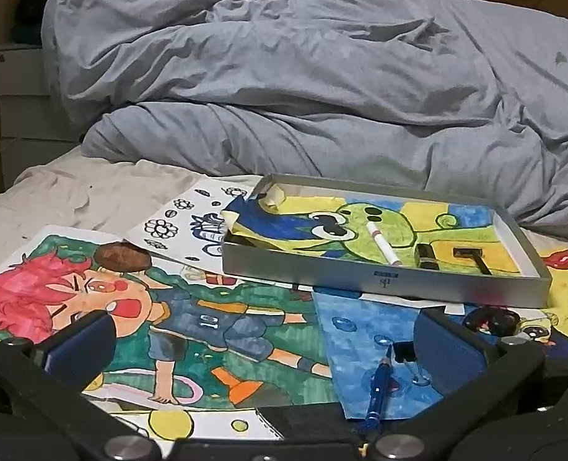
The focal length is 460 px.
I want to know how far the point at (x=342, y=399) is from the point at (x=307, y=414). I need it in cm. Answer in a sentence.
The direct distance between the point at (x=342, y=399) and the point at (x=307, y=414) works out to 3 cm.

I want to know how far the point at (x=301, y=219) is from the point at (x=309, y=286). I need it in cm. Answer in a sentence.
The direct distance between the point at (x=301, y=219) and the point at (x=309, y=286) works out to 17 cm.

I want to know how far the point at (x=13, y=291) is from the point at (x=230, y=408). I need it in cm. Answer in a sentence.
The direct distance between the point at (x=13, y=291) and the point at (x=230, y=408) works out to 24 cm.

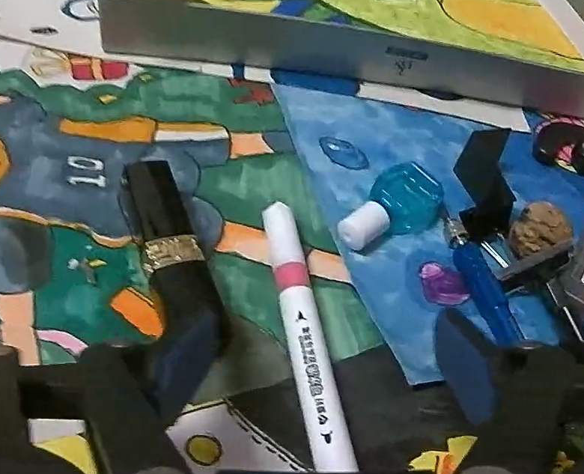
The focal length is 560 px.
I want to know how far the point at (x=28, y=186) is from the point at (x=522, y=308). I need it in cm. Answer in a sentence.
The direct distance between the point at (x=28, y=186) and the point at (x=522, y=308) works out to 21 cm.

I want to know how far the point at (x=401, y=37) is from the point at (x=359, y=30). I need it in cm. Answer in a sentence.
The direct distance between the point at (x=401, y=37) and the point at (x=359, y=30) works out to 2 cm.

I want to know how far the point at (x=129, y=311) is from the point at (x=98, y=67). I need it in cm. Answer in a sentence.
The direct distance between the point at (x=129, y=311) and the point at (x=98, y=67) works out to 15 cm.

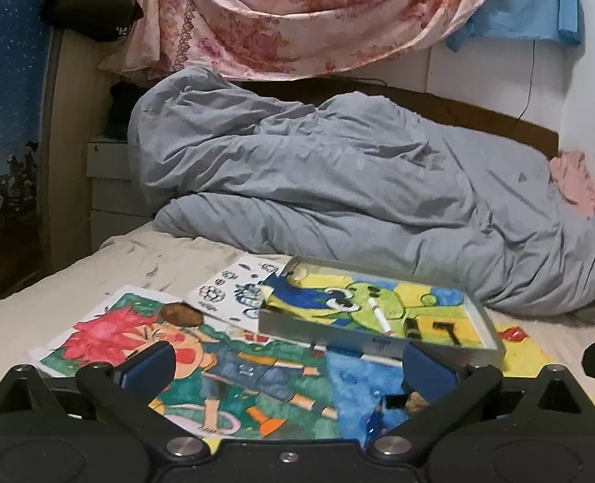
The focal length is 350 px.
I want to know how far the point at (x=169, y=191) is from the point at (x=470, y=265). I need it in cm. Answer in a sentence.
The direct distance between the point at (x=169, y=191) and the point at (x=470, y=265) works out to 71 cm.

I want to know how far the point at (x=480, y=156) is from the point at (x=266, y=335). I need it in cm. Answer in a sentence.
The direct distance between the point at (x=480, y=156) and the point at (x=266, y=335) works out to 81 cm.

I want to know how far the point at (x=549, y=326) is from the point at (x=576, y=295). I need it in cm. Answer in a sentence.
The direct distance between the point at (x=549, y=326) and the point at (x=576, y=295) works out to 9 cm.

